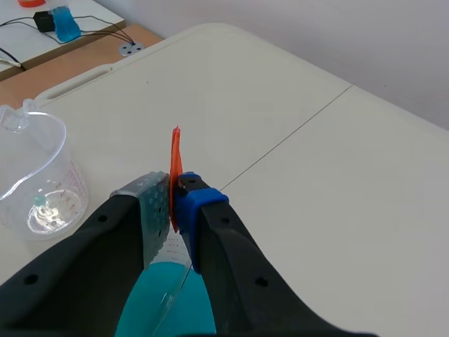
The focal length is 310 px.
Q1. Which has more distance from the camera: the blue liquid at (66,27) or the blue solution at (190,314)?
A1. The blue liquid.

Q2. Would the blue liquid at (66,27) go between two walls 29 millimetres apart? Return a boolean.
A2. False

